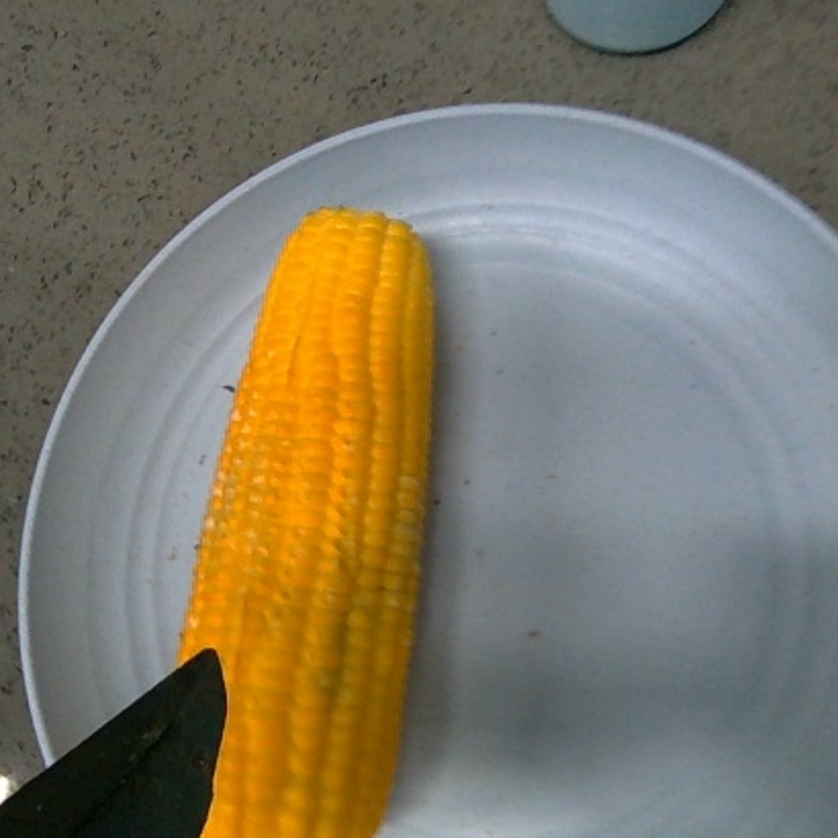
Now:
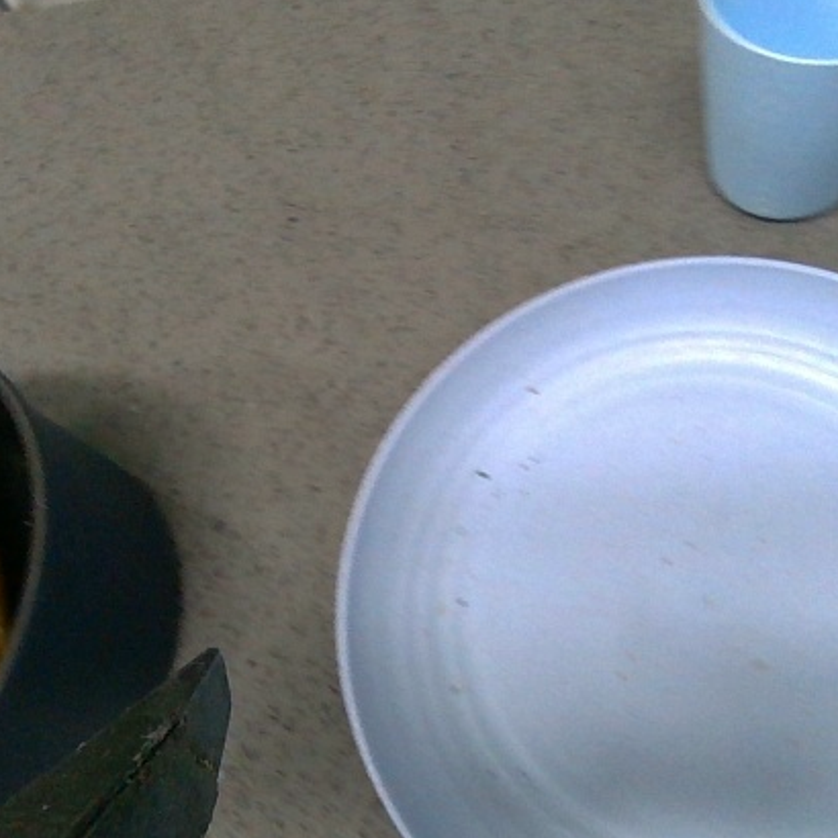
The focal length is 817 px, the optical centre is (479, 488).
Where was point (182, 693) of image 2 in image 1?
on the gripper
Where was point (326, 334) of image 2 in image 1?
[63, 202]
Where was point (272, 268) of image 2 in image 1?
[3, 114]
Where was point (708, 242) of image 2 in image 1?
[533, 82]
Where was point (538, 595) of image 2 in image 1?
hidden
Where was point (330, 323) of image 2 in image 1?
[68, 189]
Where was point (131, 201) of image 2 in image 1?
out of view
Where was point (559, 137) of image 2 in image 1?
out of view
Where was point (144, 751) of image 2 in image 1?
on the gripper
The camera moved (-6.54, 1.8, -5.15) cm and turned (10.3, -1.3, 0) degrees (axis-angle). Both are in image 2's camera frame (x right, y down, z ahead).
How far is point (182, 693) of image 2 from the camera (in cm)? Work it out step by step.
Same point in image 1: it moves with the camera, so can't triangulate
Depth ≈ 8.9 cm
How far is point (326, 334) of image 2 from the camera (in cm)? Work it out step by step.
Same point in image 1: (63, 202)
Lens distortion: small
Without the rotation = (63, 202) rotated by (-10.3, 1.3, 0) degrees = (104, 361)
Parallax in x = 104 − 326 = -222 px
Pixels from centre = 104 − 479 = -375 px
Depth = (focal length × move right − pixels from centre × move ahead) / parallax = (817 × (-6.54) − (-375) × (-5.15)) / (-222) = (-5343.18 − 1931.25) / (-222) = -7274.43 / (-222) = 32.8 cm
